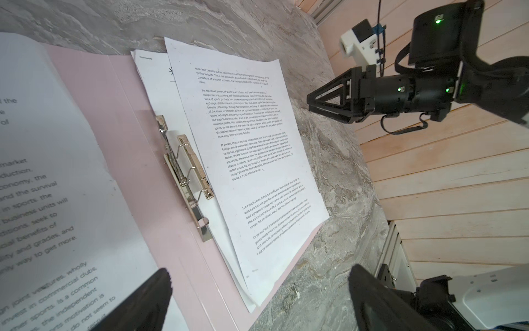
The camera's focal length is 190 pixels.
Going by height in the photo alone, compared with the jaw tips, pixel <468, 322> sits lower.
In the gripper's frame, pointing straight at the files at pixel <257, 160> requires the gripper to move down.
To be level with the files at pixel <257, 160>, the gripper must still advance 7.7 inches.
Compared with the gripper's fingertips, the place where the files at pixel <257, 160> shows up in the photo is higher.
